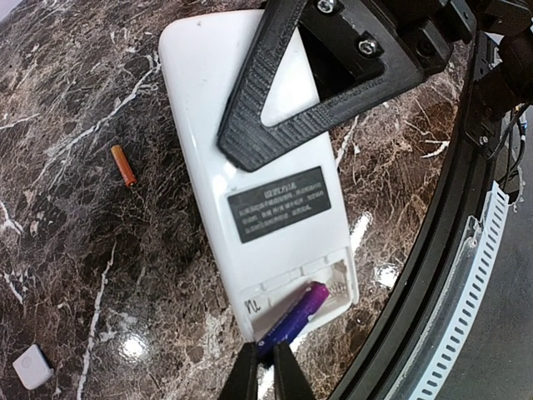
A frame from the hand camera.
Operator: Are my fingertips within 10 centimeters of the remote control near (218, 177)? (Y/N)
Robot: Y.
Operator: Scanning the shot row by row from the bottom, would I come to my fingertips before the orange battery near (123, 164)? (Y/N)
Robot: Y.
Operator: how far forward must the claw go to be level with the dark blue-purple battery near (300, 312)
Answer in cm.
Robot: 1.4 centimeters in the pointing direction.
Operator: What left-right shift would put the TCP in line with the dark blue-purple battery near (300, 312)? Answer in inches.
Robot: Probably 0.5 inches right.
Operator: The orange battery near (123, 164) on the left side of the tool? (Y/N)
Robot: Y.
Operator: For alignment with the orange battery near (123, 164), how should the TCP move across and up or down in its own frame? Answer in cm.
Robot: Go 12.7 centimeters left and 2.0 centimeters up.
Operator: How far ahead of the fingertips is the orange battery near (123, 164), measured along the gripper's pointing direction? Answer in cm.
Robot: 16.9 centimeters ahead.
